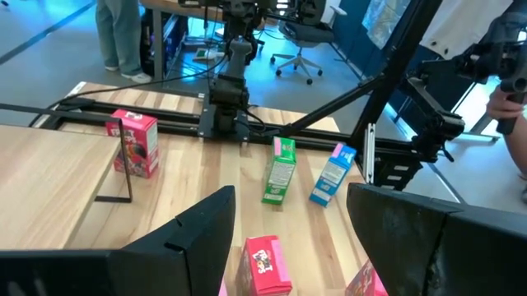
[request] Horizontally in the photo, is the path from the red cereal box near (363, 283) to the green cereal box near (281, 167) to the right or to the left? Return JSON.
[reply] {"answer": "left"}
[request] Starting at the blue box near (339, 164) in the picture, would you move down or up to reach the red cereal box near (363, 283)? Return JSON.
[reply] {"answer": "down"}
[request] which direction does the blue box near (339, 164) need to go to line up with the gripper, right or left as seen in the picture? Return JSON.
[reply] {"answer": "left"}
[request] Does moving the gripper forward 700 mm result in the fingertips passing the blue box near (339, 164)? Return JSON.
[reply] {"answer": true}
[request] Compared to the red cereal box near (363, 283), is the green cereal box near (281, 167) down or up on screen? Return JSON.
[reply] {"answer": "up"}
